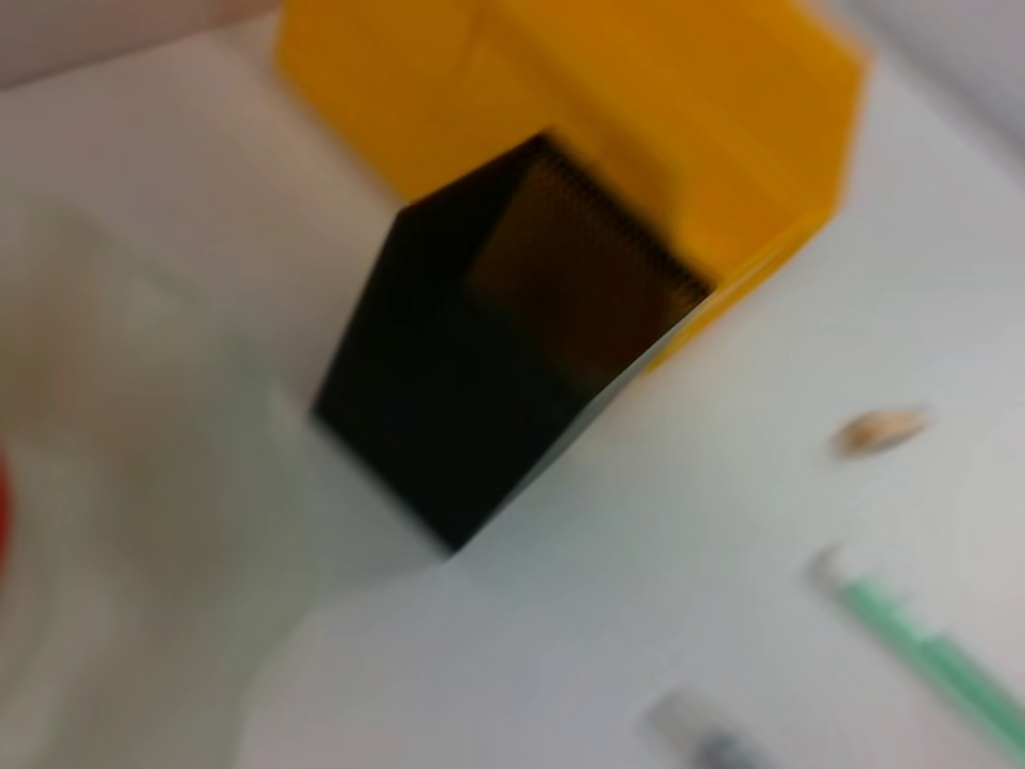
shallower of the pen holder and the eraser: the pen holder
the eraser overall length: 1.6 inches
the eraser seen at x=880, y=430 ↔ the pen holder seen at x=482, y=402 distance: 8.5 inches
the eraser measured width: 0.7 inches
